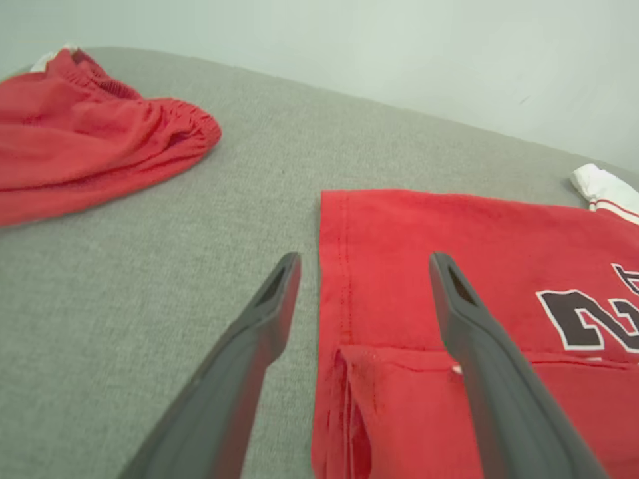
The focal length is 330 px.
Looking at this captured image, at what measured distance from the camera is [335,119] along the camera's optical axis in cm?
30.9

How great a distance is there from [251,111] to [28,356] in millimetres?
227

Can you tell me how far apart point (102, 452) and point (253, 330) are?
107 mm

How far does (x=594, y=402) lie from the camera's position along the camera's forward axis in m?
0.146

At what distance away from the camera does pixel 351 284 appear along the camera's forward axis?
184mm

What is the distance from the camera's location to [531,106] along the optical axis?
486 mm

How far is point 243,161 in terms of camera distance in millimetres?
243

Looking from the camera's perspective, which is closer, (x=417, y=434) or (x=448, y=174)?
(x=417, y=434)

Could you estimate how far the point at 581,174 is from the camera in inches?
11.46

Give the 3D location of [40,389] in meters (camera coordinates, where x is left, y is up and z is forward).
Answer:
(0.114, -0.061, 0.143)

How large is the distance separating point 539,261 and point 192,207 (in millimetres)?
233

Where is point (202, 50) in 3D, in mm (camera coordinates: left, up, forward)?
(171, 277, 488)

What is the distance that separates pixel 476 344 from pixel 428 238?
14.9 cm

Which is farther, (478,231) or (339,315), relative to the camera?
(478,231)

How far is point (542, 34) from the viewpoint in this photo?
41.6 centimetres

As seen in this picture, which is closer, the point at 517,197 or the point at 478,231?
the point at 478,231

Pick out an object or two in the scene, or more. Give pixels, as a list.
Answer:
- garment [468, 266]

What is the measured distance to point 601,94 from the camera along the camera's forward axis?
457 millimetres
